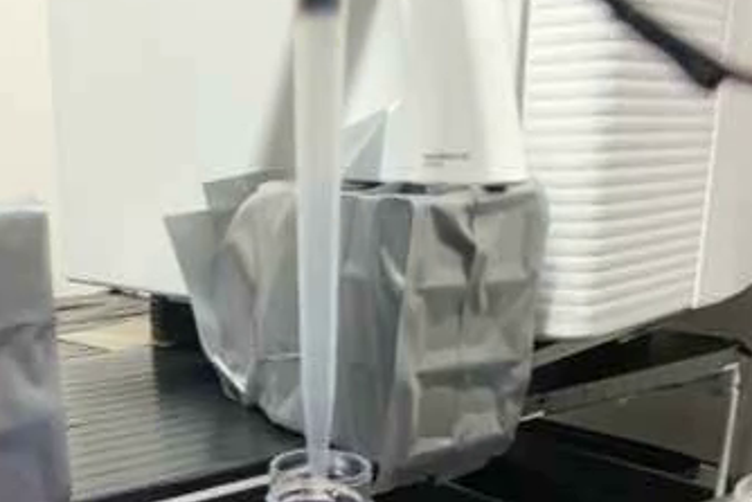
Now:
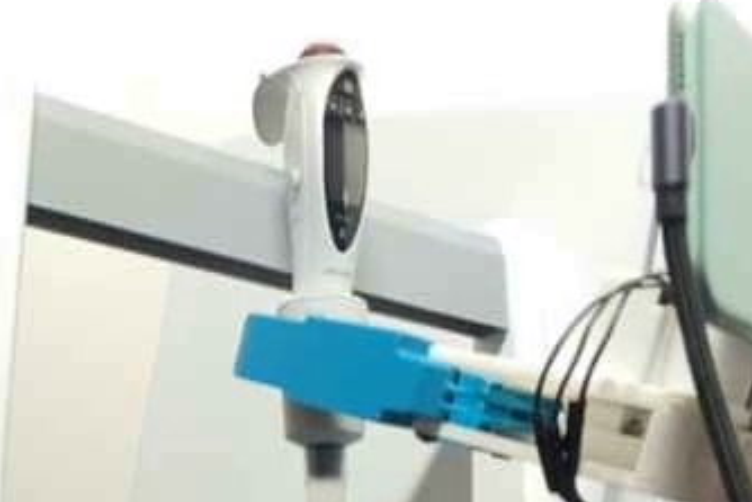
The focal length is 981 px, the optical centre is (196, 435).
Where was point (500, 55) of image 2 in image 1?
out of view
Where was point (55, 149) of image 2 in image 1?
out of view
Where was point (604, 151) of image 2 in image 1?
out of view
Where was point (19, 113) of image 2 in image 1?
out of view
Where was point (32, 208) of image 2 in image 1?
out of view
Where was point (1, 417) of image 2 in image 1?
out of view
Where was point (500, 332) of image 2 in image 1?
out of view
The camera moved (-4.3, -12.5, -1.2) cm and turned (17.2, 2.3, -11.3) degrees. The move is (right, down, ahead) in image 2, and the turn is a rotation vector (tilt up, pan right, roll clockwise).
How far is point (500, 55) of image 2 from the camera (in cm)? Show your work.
Same point in image 1: out of view, so can't triangulate
Depth ≈ 104.3 cm
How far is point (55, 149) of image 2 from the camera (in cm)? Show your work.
Same point in image 1: out of view, so can't triangulate
Depth ≈ 39.1 cm
